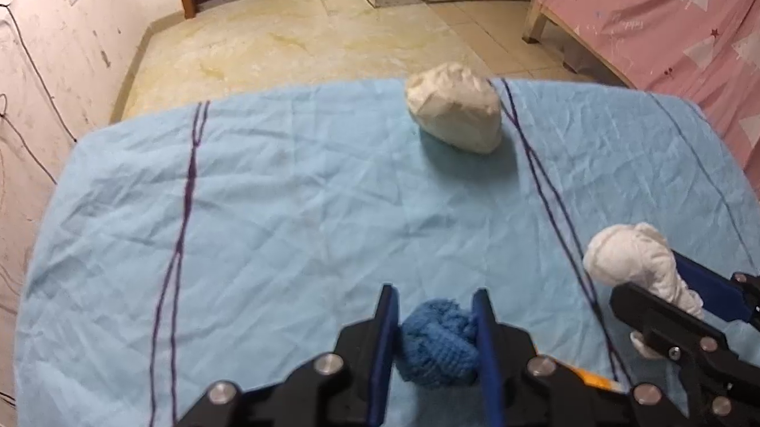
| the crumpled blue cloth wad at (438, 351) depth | 105 millimetres |
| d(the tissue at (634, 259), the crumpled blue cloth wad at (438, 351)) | 87 millimetres |
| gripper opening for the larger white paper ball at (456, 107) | 57 millimetres |
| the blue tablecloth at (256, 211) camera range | 162 millimetres |
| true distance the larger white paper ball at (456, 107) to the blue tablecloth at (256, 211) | 112 millimetres |
